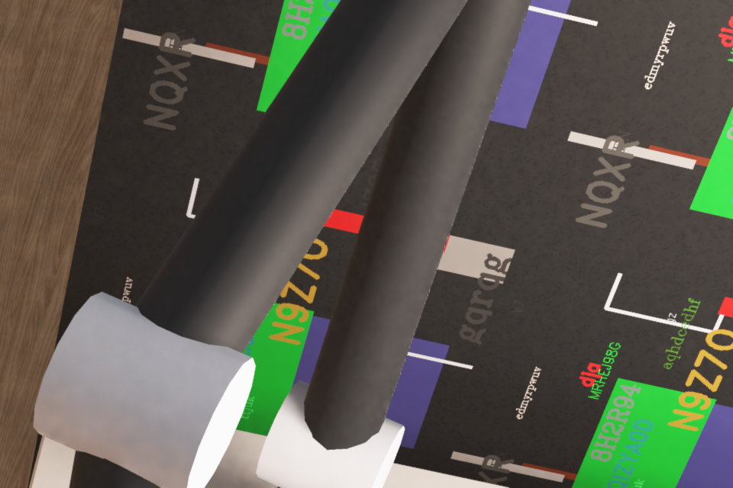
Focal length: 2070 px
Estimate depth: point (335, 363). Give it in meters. 1.33 m
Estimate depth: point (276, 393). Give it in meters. 1.67 m
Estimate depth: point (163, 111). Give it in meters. 1.51 m
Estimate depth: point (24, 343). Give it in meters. 2.86 m
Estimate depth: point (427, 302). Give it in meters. 1.60 m
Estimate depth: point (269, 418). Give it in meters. 1.69 m
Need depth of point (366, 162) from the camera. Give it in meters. 1.53 m
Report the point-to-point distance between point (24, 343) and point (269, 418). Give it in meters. 1.24 m
